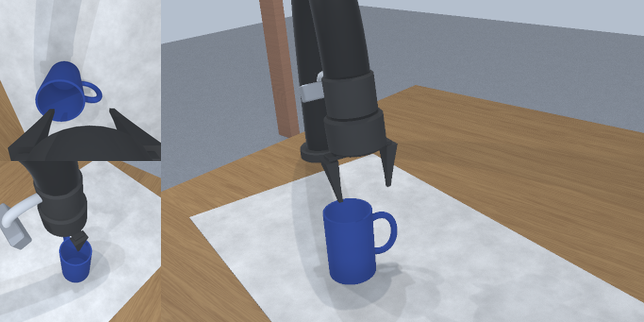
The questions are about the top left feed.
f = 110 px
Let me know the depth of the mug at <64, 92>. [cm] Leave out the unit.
24.8
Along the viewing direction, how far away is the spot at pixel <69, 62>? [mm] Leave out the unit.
231
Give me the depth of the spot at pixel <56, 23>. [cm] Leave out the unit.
21.0
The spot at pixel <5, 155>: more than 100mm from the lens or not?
Yes.
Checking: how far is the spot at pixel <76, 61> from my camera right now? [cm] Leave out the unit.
24.1
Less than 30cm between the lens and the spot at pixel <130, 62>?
Yes.
